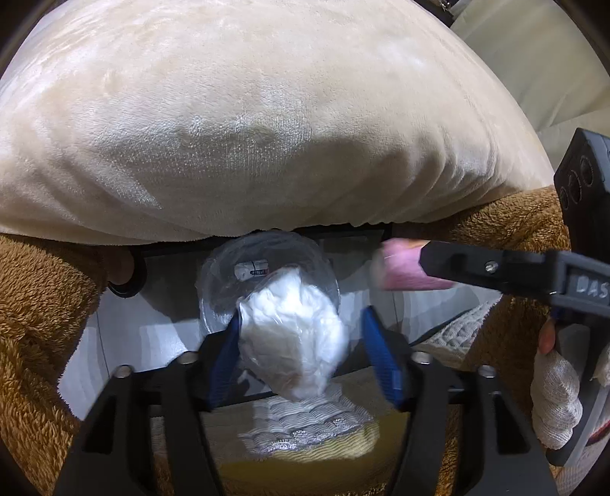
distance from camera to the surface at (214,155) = 10.5 centimeters
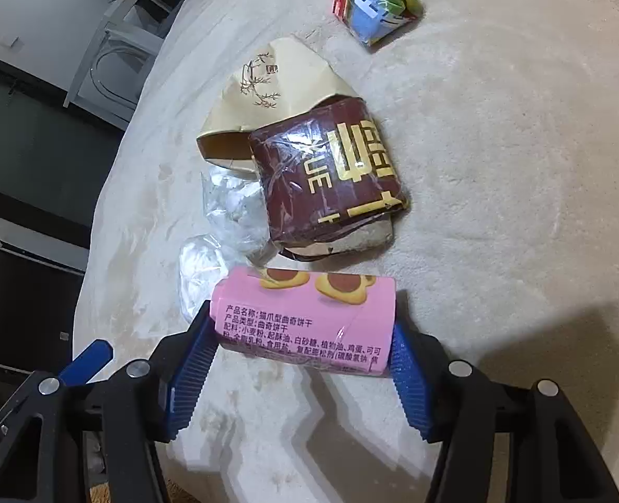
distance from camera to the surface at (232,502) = 17.1 centimeters
